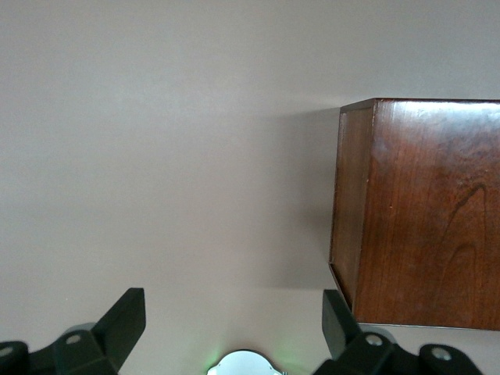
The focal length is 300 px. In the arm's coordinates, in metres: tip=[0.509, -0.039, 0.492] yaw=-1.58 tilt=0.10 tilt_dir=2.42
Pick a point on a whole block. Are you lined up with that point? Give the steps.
Whole block: at (416, 258)
Where the gripper would land: (263, 181)
Offset right in the image ≈ 0.234 m
Offset up in the image ≈ -0.090 m
Image right, in the arm's axes = (cos(yaw), sin(yaw)) = (cos(-1.58), sin(-1.58)) = (-0.009, -1.000)
Image up, in the arm's axes = (-sin(yaw), cos(yaw)) = (1.000, -0.009)
Move = offset right × image right + offset up × image up = 0.234 × (-0.009, -1.000) + (-0.090) × (1.000, -0.009) = (-0.092, -0.233) m
New position = tip + move = (0.509, -0.039) + (-0.092, -0.233) = (0.417, -0.272) m
Length of the move = √((-0.092)² + (-0.233)²) = 0.251 m
Lined up (within 0.02 m)? 0.251 ≥ 0.02, so no
